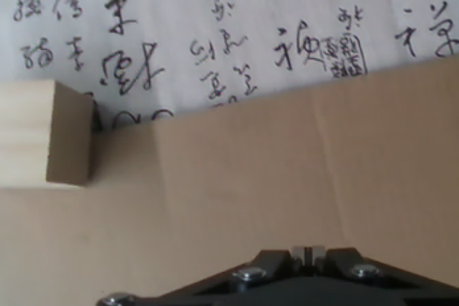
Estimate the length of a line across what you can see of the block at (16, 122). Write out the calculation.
Real size ≈ 5.9 cm
Opposite edges: (15, 186), (18, 81)
Size in the image = √((18 − 15)² + (186 − 81)²) = 105 px
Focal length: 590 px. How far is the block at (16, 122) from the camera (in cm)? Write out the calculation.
Depth = focal length × real size ÷ size in the image = 590 × 5.9 ÷ 105 = 33.2 cm
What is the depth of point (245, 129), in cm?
40.2
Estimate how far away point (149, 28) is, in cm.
40.8
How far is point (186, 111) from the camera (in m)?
0.41
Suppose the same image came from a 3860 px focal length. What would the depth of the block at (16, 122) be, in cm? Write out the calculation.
Depth = focal length × real size ÷ size in the image = 3860 × 5.9 ÷ 105 = 216.9 cm
